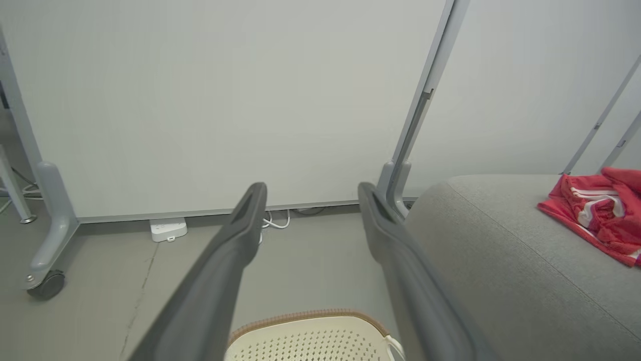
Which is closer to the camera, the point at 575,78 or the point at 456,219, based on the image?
the point at 456,219

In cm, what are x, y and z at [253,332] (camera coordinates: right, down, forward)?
(-11.3, 26.4, 39.8)

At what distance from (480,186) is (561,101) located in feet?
2.688

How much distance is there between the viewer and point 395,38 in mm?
654

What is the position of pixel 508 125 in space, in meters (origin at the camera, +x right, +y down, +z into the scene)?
(0.742, -0.190, 0.955)

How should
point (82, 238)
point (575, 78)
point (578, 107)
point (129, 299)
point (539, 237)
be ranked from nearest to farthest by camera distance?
point (539, 237) < point (129, 299) < point (82, 238) < point (575, 78) < point (578, 107)

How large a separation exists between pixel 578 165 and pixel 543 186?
39.88 inches

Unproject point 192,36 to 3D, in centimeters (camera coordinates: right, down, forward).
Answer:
(-27.5, -28.9, 50.9)

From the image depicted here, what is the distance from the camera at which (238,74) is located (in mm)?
575

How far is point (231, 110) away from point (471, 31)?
724 mm

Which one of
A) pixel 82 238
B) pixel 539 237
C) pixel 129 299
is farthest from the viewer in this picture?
pixel 82 238

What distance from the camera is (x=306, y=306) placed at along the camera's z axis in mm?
604

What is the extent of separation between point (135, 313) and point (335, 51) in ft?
2.523

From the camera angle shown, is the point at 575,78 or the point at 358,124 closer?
the point at 358,124

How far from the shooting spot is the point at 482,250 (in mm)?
459

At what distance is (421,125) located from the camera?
837mm

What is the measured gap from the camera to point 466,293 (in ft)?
1.567

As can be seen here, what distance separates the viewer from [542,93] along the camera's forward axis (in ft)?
3.004

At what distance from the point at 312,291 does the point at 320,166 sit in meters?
0.364

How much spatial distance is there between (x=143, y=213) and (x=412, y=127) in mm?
864

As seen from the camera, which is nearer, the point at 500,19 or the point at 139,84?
the point at 139,84

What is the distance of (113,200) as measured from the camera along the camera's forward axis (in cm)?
62.6

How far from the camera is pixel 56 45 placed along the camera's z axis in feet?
1.437
